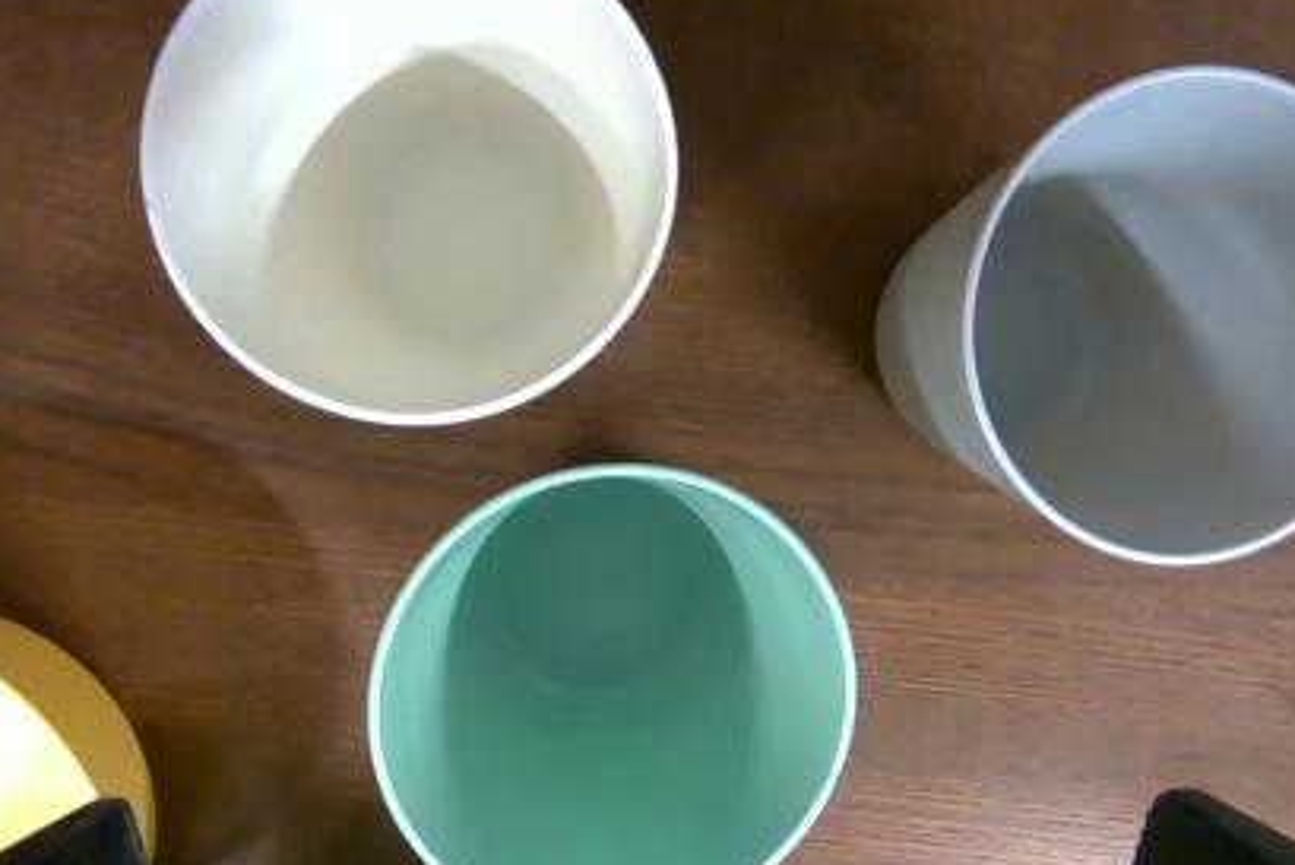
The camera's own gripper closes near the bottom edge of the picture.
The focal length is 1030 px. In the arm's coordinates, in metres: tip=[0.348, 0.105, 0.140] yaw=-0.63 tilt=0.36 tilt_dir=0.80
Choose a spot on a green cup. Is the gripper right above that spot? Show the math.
Green cup: pixel (612, 676)
Going straight down, the gripper lands at: (617, 571)
Gap right in the picture ≈ -0.001 m
Gap up in the picture ≈ -0.026 m
Picture right, in the arm's axes = (cos(yaw), sin(yaw)) = (cos(-0.63), sin(-0.63)) = (0.808, -0.589)
Picture up, in the arm's axes = (-sin(yaw), cos(yaw)) = (0.589, 0.808)
Move = gap right × picture right + gap up × picture up = -0.001 × (0.808, -0.589) + (-0.026) × (0.589, 0.808) = (-0.016, -0.020) m
New position = tip + move = (0.348, 0.105) + (-0.016, -0.020) = (0.332, 0.085) m
Distance to move = √((-0.016)² + (-0.020)²) = 0.026 m
Lined up (within 0.02 m)? 0.026 ≥ 0.02, so no
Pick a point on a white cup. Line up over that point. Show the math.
White cup: pixel (410, 166)
Going straight down, the gripper lands at: (617, 571)
Gap right in the picture ≈ -0.047 m
Gap up in the picture ≈ 0.092 m
Picture right, in the arm's axes = (cos(yaw), sin(yaw)) = (cos(-0.63), sin(-0.63)) = (0.808, -0.589)
Picture up, in the arm's axes = (-sin(yaw), cos(yaw)) = (0.589, 0.808)
Move = gap right × picture right + gap up × picture up = -0.047 × (0.808, -0.589) + 0.092 × (0.589, 0.808) = (0.016, 0.102) m
New position = tip + move = (0.348, 0.105) + (0.016, 0.102) = (0.364, 0.207) m
Distance to move = √(0.016² + 0.102²) = 0.103 m
Lined up to begin with (within 0.02 m)? 0.103 ≥ 0.02, so no
